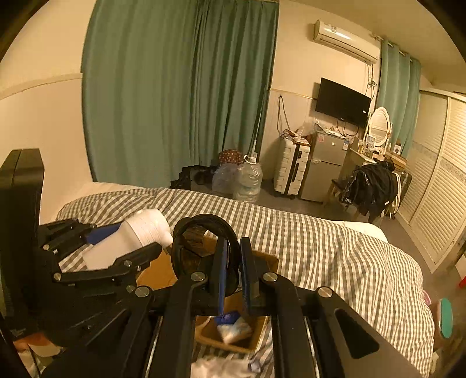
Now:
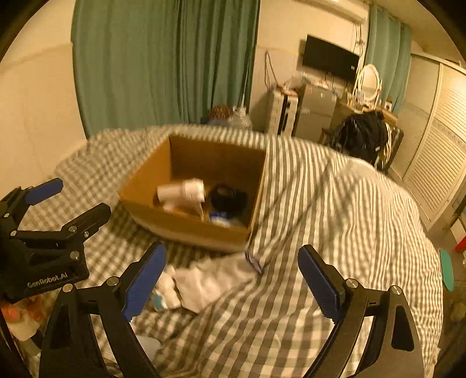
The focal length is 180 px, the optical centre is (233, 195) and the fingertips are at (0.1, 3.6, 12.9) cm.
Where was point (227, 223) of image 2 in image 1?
[233, 328]
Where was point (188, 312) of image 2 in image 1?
out of view
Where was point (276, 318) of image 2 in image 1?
out of view
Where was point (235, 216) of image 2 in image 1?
[241, 316]
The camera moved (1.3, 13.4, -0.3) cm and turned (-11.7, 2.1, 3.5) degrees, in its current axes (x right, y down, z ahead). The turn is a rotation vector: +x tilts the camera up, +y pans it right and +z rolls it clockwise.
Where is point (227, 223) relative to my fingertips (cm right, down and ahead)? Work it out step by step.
Match in image 1: (233, 328)
Lens distortion: too large to triangulate
Estimated depth ≈ 28.9 cm
Right of the camera = (x - centre x) × depth / focal length = (227 - 233) × 28.9 / 180 = -1.0 cm
Down from the camera = (y - centre y) × depth / focal length = (223 - 195) × 28.9 / 180 = 4.5 cm
Offset = (right, down, depth) - fingertips = (-1.0, 4.5, 28.9) - (0.1, 3.6, 12.9) = (-1.1, 0.9, 16.0) cm
If I closed now, would that point be between the fingertips? no
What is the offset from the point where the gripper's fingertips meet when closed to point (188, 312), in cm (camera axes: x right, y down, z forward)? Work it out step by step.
Match in image 1: out of view, so can't triangulate
Estimated depth ≈ 22.4 cm
Right of the camera ≈ -6.9 cm
Down from the camera ≈ 17.8 cm
Offset = (right, down, depth) - fingertips = (-6.9, 17.8, 22.4) - (0.1, 3.6, 12.9) = (-7.0, 14.2, 9.5) cm
If I closed now, would that point be between the fingertips? no
